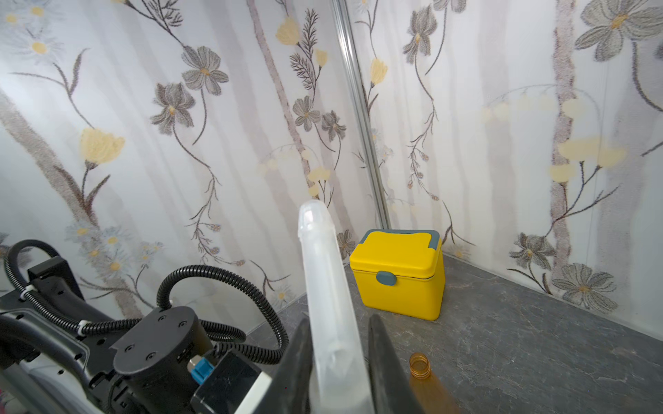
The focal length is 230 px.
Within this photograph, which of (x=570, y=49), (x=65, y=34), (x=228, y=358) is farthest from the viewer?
(x=65, y=34)

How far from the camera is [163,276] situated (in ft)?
2.072

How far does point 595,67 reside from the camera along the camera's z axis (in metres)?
0.384

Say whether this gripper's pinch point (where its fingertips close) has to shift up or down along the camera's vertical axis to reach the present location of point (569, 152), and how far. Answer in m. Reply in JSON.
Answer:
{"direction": "up", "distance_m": 0.138}

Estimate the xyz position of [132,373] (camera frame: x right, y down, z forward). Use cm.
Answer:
(-14.8, 11.7, 17.0)

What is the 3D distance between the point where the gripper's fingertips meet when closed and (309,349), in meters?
0.018

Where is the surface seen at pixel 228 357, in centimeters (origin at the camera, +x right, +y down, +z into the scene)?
(-6.7, 9.0, 14.4)

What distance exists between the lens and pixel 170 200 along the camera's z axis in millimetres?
612

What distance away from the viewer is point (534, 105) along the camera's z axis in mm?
467

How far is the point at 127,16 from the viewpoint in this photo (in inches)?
20.37

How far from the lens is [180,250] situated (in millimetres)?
640

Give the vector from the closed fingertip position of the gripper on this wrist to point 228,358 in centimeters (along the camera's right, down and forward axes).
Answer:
(-6.7, 4.0, 4.9)

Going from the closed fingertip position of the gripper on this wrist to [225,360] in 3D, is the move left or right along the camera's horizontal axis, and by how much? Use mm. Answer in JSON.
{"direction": "left", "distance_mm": 68}

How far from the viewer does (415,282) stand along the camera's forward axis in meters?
0.536

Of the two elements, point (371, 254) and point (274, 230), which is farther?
point (274, 230)

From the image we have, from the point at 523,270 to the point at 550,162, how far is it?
0.883ft

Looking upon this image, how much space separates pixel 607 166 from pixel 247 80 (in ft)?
2.661

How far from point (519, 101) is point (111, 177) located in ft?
3.015

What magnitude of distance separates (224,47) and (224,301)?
0.680 metres

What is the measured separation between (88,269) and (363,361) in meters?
0.770

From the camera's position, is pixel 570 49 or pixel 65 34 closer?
pixel 570 49

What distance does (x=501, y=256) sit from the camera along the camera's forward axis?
633 millimetres

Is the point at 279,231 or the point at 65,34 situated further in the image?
the point at 279,231

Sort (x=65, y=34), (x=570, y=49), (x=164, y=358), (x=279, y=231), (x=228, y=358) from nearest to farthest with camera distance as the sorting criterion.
1. (x=228, y=358)
2. (x=164, y=358)
3. (x=570, y=49)
4. (x=65, y=34)
5. (x=279, y=231)

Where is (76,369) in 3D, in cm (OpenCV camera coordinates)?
(-26.9, 16.2, 24.3)

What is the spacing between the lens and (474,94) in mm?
547

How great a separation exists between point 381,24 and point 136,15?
607 millimetres
